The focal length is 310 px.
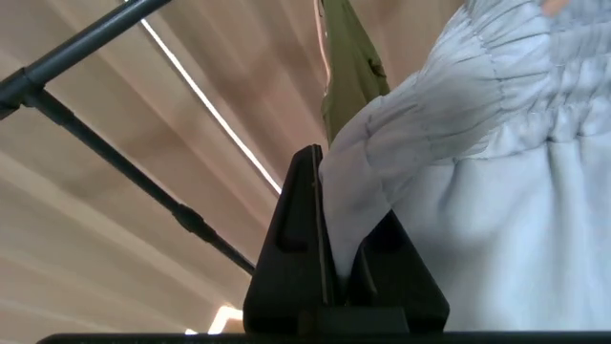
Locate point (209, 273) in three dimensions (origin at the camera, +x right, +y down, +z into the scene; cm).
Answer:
(-32.6, 36.2, 110.4)

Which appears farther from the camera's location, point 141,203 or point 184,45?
point 141,203

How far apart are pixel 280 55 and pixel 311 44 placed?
78 millimetres

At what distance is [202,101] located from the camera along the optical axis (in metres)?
0.692

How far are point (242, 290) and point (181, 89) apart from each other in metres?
0.852

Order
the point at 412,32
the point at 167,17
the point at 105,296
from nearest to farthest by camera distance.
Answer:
the point at 167,17
the point at 412,32
the point at 105,296

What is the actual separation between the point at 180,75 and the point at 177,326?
3.358 ft

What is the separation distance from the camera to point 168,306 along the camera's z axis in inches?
44.76

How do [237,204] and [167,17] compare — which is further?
[237,204]

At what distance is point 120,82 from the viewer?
63.9 centimetres

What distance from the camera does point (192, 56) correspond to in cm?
63.2

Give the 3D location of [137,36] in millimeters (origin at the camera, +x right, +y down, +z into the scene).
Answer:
(-311, -260, 588)

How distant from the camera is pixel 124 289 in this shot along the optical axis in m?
1.006

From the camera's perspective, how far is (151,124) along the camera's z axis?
0.713 meters

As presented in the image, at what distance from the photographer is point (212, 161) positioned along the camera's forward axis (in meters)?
0.825

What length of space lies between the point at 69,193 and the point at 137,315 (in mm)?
587

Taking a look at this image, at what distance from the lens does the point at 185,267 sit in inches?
41.04

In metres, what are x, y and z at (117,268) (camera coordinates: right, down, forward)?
(-0.564, 0.298, 0.949)

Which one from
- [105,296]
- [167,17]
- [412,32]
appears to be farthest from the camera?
[105,296]

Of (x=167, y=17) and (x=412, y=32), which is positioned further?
(x=412, y=32)

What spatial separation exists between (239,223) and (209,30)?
569 millimetres

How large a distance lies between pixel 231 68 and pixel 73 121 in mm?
381

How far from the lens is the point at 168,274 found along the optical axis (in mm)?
1041
